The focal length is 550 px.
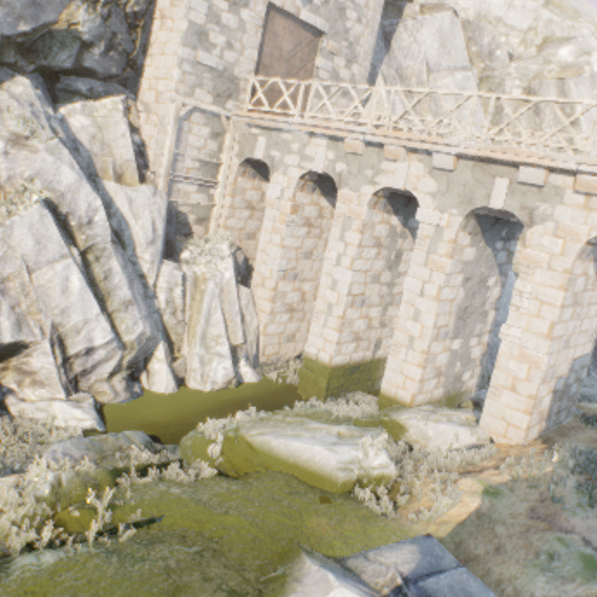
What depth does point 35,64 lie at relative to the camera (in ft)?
51.9

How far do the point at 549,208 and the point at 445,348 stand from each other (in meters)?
4.89

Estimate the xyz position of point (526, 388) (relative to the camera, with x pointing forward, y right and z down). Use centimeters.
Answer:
(1247, 535, 208)

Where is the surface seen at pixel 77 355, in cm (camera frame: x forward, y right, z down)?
(1454, -542, 139)

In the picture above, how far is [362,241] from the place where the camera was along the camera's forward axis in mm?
15986

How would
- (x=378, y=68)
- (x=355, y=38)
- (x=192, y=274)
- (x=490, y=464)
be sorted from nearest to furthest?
1. (x=490, y=464)
2. (x=192, y=274)
3. (x=355, y=38)
4. (x=378, y=68)

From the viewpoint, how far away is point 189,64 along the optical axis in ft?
58.5

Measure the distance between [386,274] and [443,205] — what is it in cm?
393

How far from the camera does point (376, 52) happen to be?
25449mm

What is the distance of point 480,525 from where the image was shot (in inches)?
374

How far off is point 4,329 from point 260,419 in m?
6.03

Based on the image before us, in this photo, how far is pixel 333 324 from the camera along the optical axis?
16584 mm

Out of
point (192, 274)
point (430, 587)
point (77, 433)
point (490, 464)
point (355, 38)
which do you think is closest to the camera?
point (430, 587)

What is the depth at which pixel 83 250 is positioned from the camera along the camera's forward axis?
49.0 ft

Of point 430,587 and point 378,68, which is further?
point 378,68

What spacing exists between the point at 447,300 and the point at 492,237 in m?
2.50

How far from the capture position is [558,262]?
11.9 m

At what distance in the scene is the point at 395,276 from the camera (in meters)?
17.7

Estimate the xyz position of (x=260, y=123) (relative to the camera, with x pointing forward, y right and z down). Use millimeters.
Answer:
(18266, -1177, -5789)

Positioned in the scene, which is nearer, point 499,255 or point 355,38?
point 499,255

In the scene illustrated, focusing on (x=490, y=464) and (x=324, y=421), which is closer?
(x=490, y=464)

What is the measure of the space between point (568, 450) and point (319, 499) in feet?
17.4

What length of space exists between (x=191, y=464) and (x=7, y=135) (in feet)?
30.0
